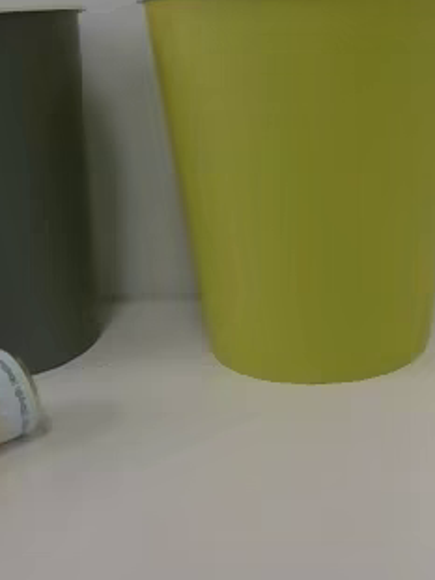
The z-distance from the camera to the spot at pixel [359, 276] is 44.1 cm.
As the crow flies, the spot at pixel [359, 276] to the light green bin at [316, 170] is 6.9 cm.
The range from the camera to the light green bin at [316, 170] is 41.6 cm.
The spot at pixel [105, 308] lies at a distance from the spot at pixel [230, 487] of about 30.5 cm.
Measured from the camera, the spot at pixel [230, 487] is 36.1 cm away.
